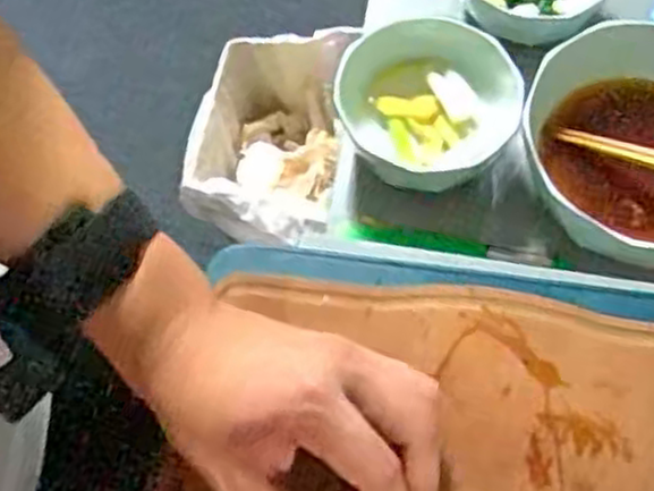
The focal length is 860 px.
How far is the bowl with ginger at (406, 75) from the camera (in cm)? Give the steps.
Edge pixels: (333, 104), (523, 104)
Real span ≈ 13.3 cm
Span in pixels = 523 − 333 = 190 px
Distance = focal length × real span ÷ span in pixels = 860 × 13.3 ÷ 190 = 60.2 cm
